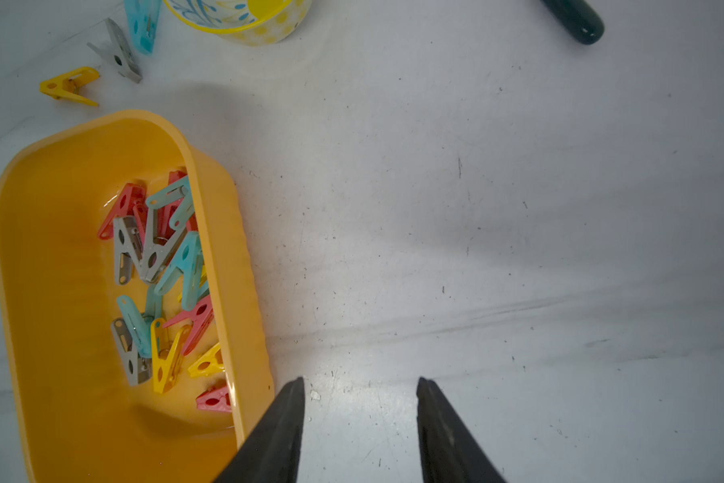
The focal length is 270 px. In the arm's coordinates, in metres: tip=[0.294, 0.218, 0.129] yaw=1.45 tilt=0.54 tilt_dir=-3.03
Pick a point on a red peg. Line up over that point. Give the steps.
Red peg: at (213, 399)
Where the gripper would land: (385, 321)
Error right in the image ≈ -0.138 m
Error up in the image ≈ -0.062 m
Image right, in the arm's axes = (cos(yaw), sin(yaw)) = (cos(1.45), sin(1.45)) = (0.121, 0.993)
Image up, in the arm's axes = (-sin(yaw), cos(yaw)) = (-0.993, 0.121)
Move = error right × image right + error up × image up = -0.138 × (0.121, 0.993) + (-0.062) × (-0.993, 0.121) = (0.045, -0.145) m
Goal = tip + move = (0.294, 0.218) + (0.045, -0.145) = (0.339, 0.073) m
Distance to move = √(0.045² + (-0.145)²) = 0.152 m
Lined up before moving (within 0.02 m)? 0.152 ≥ 0.02, so no
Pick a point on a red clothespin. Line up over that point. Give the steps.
Red clothespin: at (200, 316)
Where the gripper would land: (385, 321)
Error right in the image ≈ -0.147 m
Error up in the image ≈ 0.001 m
Image right, in the arm's axes = (cos(yaw), sin(yaw)) = (cos(1.45), sin(1.45)) = (0.121, 0.993)
Image up, in the arm's axes = (-sin(yaw), cos(yaw)) = (-0.993, 0.121)
Move = error right × image right + error up × image up = -0.147 × (0.121, 0.993) + 0.001 × (-0.993, 0.121) = (-0.019, -0.146) m
Goal = tip + move = (0.294, 0.218) + (-0.019, -0.146) = (0.275, 0.072) m
Distance to move = √((-0.019)² + (-0.146)²) = 0.147 m
Lined up before moving (within 0.02 m)? 0.147 ≥ 0.02, so no
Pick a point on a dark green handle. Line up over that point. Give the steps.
Dark green handle: at (589, 32)
Where the gripper would land: (385, 321)
Error right in the image ≈ 0.138 m
Error up in the image ≈ 0.187 m
Image right, in the arm's axes = (cos(yaw), sin(yaw)) = (cos(1.45), sin(1.45)) = (0.121, 0.993)
Image up, in the arm's axes = (-sin(yaw), cos(yaw)) = (-0.993, 0.121)
Move = error right × image right + error up × image up = 0.138 × (0.121, 0.993) + 0.187 × (-0.993, 0.121) = (-0.169, 0.160) m
Goal = tip + move = (0.294, 0.218) + (-0.169, 0.160) = (0.125, 0.378) m
Distance to move = √((-0.169)² + 0.160²) = 0.233 m
Lined up before moving (within 0.02 m)? 0.233 ≥ 0.02, so no
